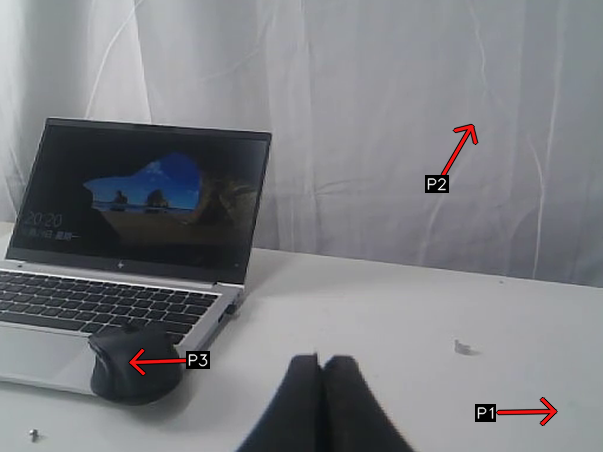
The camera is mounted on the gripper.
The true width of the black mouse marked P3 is 6.8 cm.
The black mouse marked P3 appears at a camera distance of 45.6 cm.
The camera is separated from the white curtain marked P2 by 76.8 cm.
